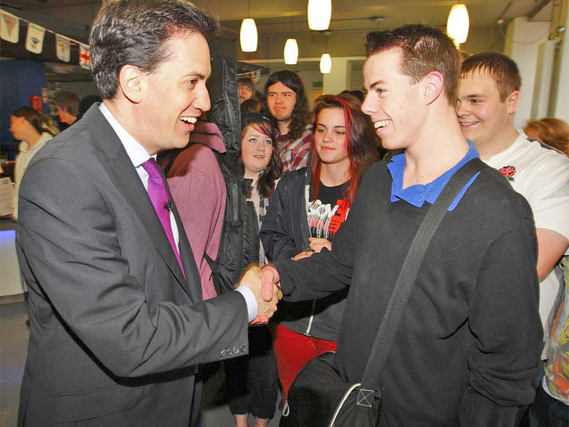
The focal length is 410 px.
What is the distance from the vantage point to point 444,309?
1178 mm

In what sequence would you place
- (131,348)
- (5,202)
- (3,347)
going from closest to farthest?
(131,348) < (3,347) < (5,202)

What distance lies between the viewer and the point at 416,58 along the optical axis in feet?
4.24

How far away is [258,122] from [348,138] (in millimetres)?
809

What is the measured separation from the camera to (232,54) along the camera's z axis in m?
2.86

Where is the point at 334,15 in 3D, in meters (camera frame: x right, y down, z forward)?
(1.08, -4.26, 8.91)

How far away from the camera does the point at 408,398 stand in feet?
4.10

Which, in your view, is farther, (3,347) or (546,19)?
(546,19)

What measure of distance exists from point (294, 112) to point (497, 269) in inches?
114

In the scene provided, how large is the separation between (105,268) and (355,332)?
80cm

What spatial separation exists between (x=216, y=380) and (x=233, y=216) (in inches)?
59.4

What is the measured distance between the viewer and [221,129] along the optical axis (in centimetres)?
236

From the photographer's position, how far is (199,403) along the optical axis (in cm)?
154

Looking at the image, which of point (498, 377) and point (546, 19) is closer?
point (498, 377)

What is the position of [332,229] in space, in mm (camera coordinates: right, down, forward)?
(260, 87, 2262)

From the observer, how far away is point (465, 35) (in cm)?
629

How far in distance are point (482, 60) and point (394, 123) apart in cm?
86

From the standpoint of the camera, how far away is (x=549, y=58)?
477cm

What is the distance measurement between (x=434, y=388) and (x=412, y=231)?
1.55ft

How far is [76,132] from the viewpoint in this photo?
1.15 meters

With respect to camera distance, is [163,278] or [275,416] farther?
[275,416]

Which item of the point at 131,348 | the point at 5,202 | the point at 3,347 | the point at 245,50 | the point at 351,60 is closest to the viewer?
the point at 131,348

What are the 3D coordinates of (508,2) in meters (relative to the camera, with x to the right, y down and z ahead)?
(4.40, -4.15, 8.15)
